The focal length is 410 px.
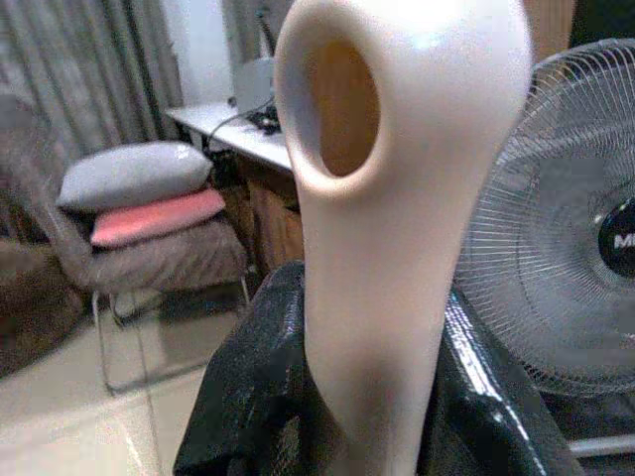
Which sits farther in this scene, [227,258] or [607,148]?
[227,258]

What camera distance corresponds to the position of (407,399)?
0.06m

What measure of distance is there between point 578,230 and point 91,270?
108.2 cm

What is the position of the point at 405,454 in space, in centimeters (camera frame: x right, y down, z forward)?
(1.4, 3.5, 6.6)

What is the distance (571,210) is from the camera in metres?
0.51

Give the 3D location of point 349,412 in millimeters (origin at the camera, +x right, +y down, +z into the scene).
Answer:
(5, 26, 61)

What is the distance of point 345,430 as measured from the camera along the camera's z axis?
62 mm

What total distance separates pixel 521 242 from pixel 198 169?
87.6 centimetres

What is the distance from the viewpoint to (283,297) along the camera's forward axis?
69 mm

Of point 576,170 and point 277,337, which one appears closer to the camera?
point 277,337

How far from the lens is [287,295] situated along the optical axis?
0.227 feet

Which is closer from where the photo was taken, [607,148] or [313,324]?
[313,324]

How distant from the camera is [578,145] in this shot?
1.697 ft

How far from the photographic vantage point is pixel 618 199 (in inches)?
19.95

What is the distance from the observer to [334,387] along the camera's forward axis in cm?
6.1

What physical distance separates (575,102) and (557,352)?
13.16 inches

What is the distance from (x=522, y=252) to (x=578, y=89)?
8.70 inches
